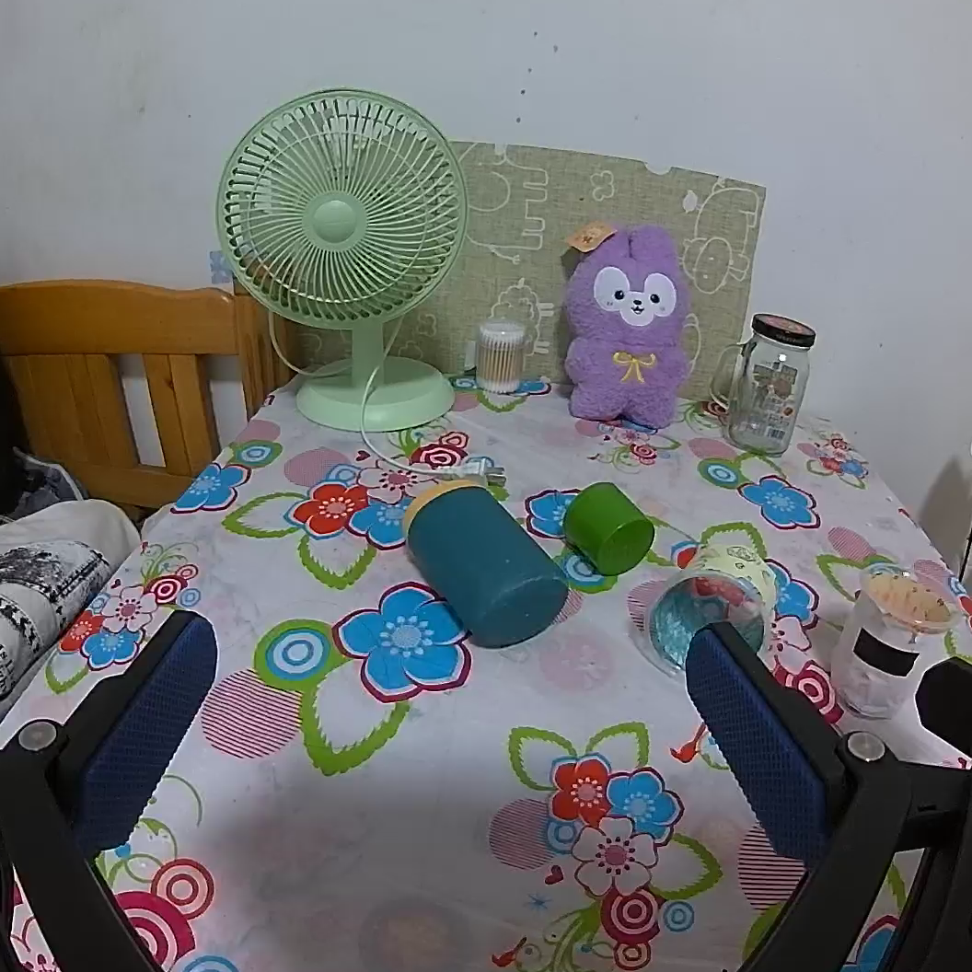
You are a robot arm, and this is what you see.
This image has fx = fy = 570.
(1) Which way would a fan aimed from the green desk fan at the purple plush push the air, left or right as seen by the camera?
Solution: right
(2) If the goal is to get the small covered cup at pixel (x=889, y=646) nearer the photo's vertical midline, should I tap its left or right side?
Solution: right
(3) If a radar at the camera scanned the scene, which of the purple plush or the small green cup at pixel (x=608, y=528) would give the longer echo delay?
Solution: the purple plush
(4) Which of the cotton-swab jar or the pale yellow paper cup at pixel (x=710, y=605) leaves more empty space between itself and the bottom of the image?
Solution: the cotton-swab jar
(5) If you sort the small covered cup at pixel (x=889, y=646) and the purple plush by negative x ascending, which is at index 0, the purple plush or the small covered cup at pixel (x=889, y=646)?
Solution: the small covered cup
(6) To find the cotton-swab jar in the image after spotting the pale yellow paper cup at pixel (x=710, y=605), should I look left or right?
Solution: left
